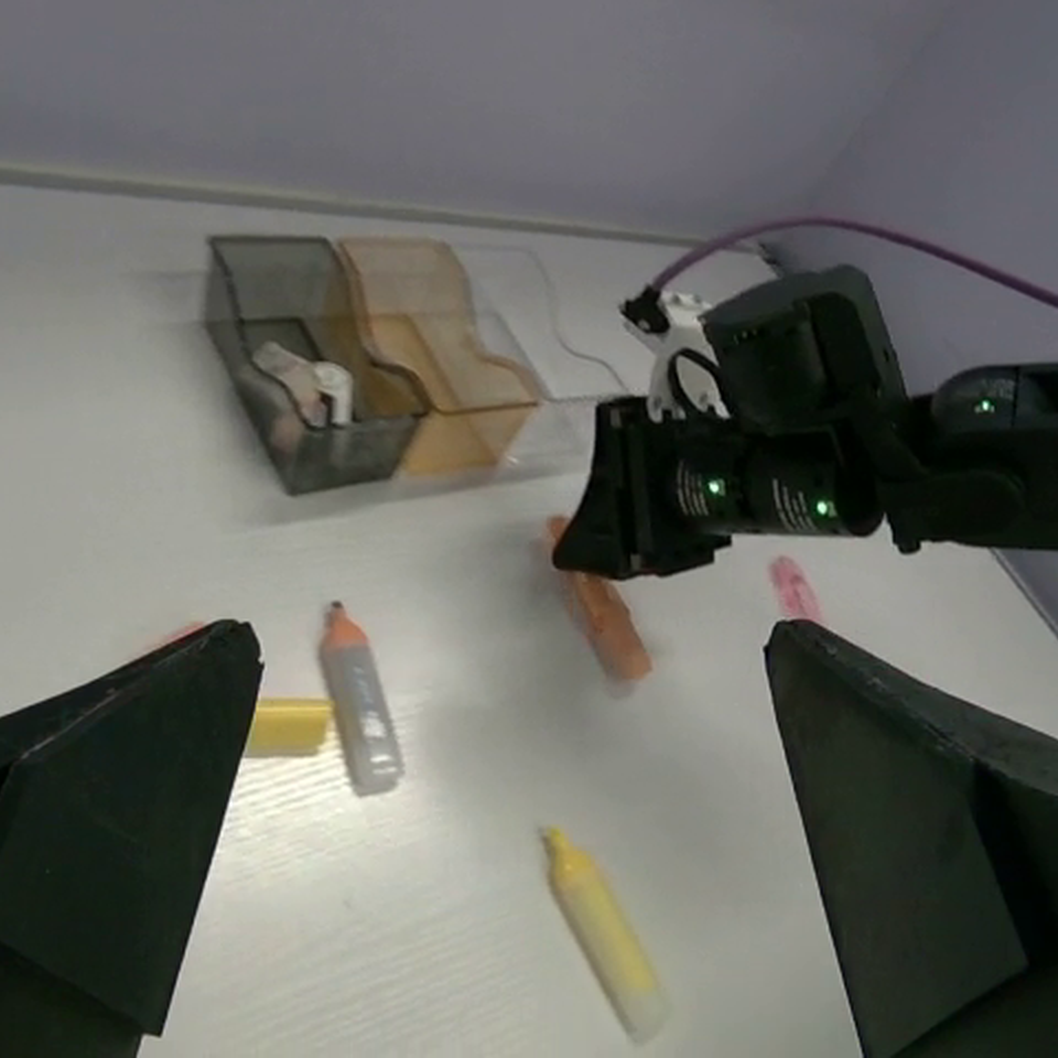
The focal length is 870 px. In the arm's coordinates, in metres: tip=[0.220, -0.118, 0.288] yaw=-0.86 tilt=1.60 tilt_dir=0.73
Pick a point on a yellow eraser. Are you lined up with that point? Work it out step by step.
Yellow eraser: at (285, 724)
Spot straight below the gripper: (250, 999)
Gap right in the picture ≈ -0.011 m, after correcting for the viewing angle (in raw pixels, the point is right of the landing spot)
Gap up in the picture ≈ 0.115 m
Picture right, in the arm's axes = (cos(yaw), sin(yaw)) = (cos(-0.86), sin(-0.86)) = (0.652, -0.758)
Picture up, in the arm's axes = (-sin(yaw), cos(yaw)) = (0.758, 0.652)
Move = gap right · picture right + gap up · picture up = -0.011 · (0.652, -0.758) + 0.115 · (0.758, 0.652) = (0.080, 0.083) m
New position = tip + move = (0.220, -0.118) + (0.080, 0.083) = (0.300, -0.035) m
Distance to move = √(0.080² + 0.083²) = 0.115 m
Lined up (within 0.02 m)? 0.115 ≥ 0.02, so no
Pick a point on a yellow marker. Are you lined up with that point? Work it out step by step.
Yellow marker: at (600, 931)
Spot straight below the gripper: (250, 999)
Gap right in the picture ≈ 0.156 m
Gap up in the picture ≈ 0.044 m
Picture right, in the arm's axes = (cos(yaw), sin(yaw)) = (cos(-0.86), sin(-0.86)) = (0.652, -0.758)
Picture up, in the arm's axes = (-sin(yaw), cos(yaw)) = (0.758, 0.652)
Move = gap right · picture right + gap up · picture up = 0.156 · (0.652, -0.758) + 0.044 · (0.758, 0.652) = (0.135, -0.090) m
New position = tip + move = (0.220, -0.118) + (0.135, -0.090) = (0.355, -0.208) m
Distance to move = √(0.135² + (-0.090)²) = 0.162 m
Lined up (within 0.02 m)? 0.162 ≥ 0.02, so no
